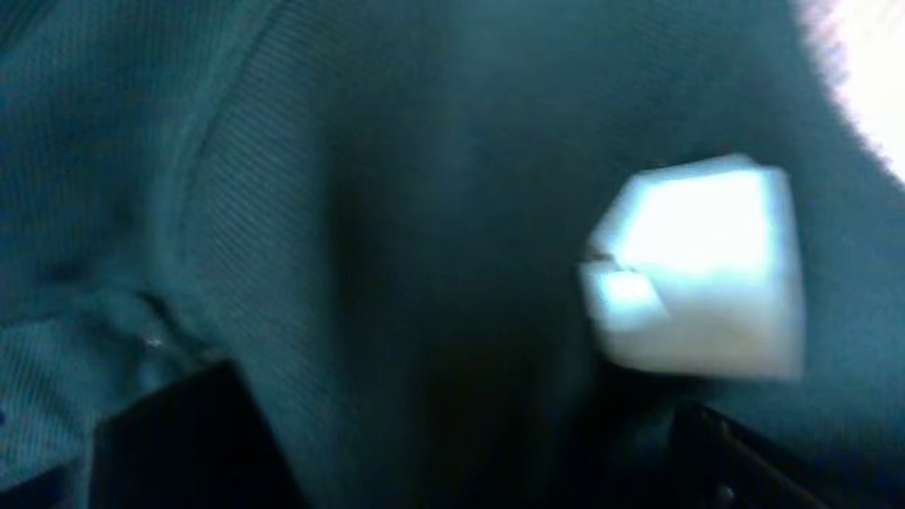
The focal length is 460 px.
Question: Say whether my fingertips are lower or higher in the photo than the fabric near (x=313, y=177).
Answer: lower

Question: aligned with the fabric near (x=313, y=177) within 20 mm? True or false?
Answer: false

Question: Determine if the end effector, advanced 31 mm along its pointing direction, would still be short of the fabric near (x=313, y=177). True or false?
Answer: false

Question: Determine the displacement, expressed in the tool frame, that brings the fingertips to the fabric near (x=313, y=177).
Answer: left 26 mm, up 47 mm, forward 16 mm

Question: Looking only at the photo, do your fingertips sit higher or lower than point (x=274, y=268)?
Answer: lower

